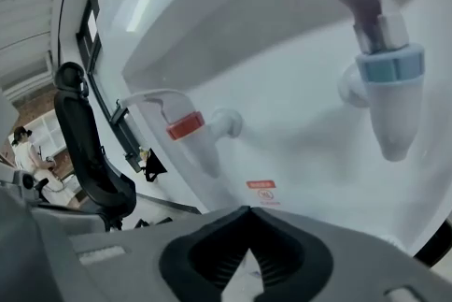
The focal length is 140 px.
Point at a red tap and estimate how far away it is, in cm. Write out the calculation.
Location: (192, 125)
Opposite edges: (168, 134), (202, 117)
Size in the image = √((202 − 168)² + (134 − 117)²) = 38 px
Actual size ≈ 2.3 cm
Distance from the camera = focal length × actual size / size in the image = 140 × 2.3 / 38 = 8.5 cm
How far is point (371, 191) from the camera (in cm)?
10.0
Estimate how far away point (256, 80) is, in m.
0.10
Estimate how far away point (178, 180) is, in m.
0.15
